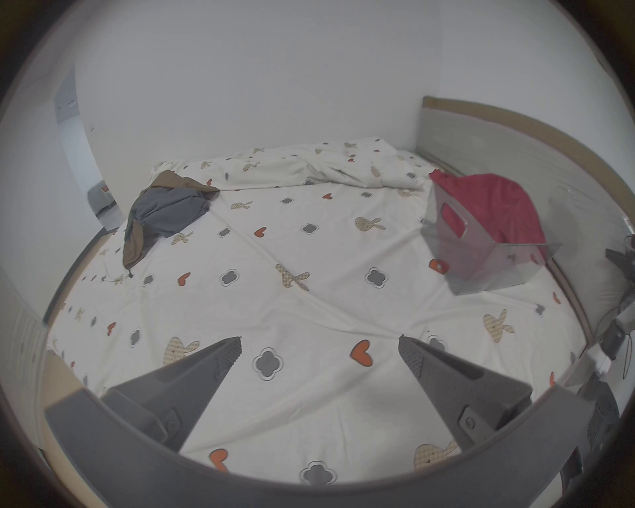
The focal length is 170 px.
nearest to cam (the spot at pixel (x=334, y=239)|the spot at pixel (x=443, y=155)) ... The spot at pixel (x=334, y=239).
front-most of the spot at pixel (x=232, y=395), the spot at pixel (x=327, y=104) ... The spot at pixel (x=232, y=395).
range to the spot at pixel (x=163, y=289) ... 340 millimeters.
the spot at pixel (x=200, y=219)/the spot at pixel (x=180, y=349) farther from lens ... The spot at pixel (x=200, y=219).
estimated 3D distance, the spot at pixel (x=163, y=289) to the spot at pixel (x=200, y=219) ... 317 millimeters.
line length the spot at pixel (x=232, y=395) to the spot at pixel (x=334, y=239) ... 375 millimeters.
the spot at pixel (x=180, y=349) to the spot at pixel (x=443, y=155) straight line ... 1345 millimeters.
